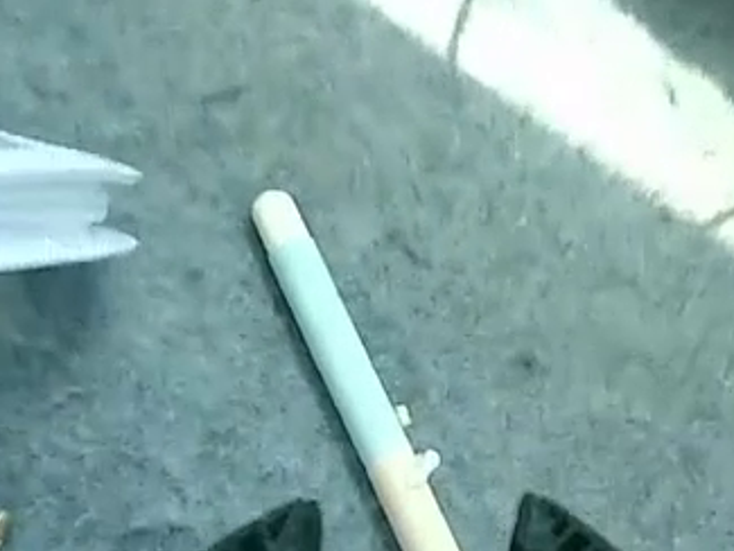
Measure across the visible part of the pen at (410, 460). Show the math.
Real size ≈ 1.8 cm
Opposite edges: (370, 480), (435, 449)
Size in pixels = √((435 - 370)² + (480 - 449)²) = 72 px
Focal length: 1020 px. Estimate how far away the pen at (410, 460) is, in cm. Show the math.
Distance from the camera = focal length × real size / size in pixels = 1020 × 1.8 / 72 = 25.5 cm
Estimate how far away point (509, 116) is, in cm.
27.3
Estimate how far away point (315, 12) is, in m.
0.273
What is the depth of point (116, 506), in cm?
23.5
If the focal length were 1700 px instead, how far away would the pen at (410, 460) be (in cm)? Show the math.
Distance from the camera = focal length × real size / size in pixels = 1700 × 1.8 / 72 = 42.5 cm
